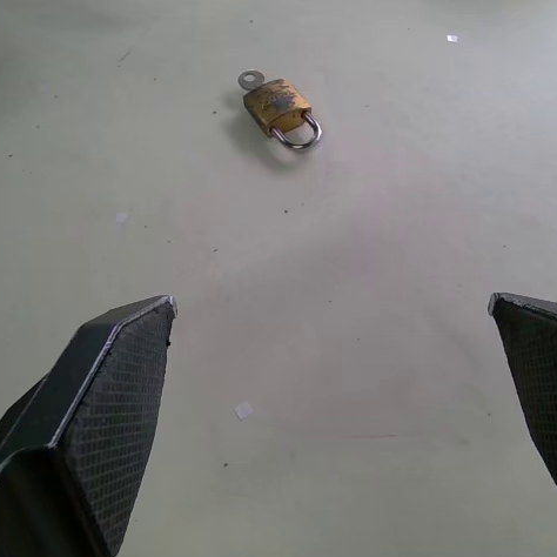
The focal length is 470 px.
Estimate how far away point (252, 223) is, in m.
0.180
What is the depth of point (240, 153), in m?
0.201
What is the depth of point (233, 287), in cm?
16.2
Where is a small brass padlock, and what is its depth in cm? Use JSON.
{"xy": [274, 102], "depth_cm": 20.9}
